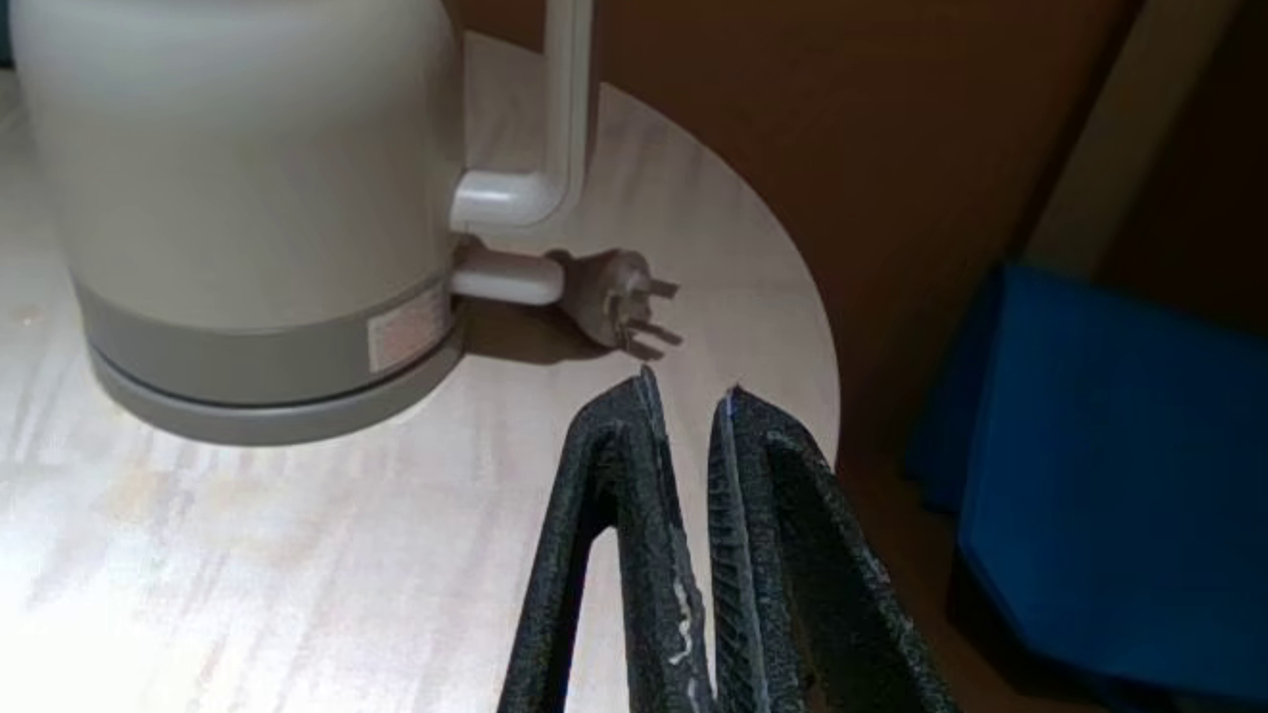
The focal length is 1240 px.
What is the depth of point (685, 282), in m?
0.49
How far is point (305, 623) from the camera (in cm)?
37.1
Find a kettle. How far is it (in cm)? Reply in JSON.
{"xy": [236, 50], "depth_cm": 33.4}
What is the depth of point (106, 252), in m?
0.40
